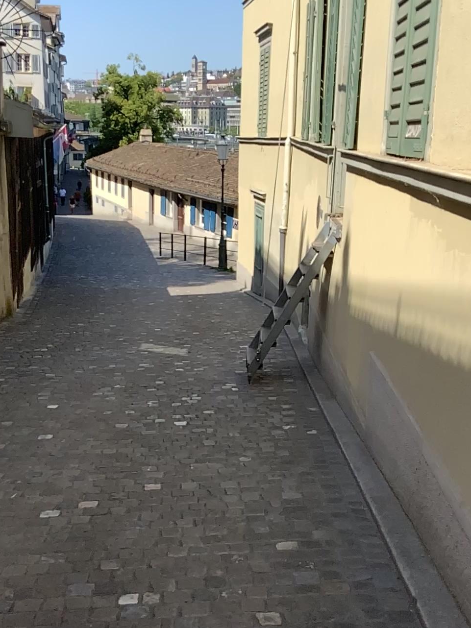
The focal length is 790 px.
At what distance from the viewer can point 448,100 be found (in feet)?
10.4

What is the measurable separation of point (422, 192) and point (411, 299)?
0.50 meters

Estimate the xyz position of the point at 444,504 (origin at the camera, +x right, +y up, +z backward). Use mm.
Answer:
(790, -721, -2962)

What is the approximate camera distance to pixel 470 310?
2798mm

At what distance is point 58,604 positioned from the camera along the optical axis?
9.63 ft

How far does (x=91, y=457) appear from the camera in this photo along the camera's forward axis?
4712mm

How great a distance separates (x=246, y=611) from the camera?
284 centimetres

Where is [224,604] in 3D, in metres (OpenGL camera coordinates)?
(-0.04, -1.07, -2.90)

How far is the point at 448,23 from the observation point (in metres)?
3.24

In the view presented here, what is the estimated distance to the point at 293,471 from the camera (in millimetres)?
4450

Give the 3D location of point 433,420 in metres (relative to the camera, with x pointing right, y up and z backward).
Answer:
(0.82, -0.44, -3.24)

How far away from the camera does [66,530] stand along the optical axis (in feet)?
11.9

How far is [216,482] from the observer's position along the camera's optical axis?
425cm
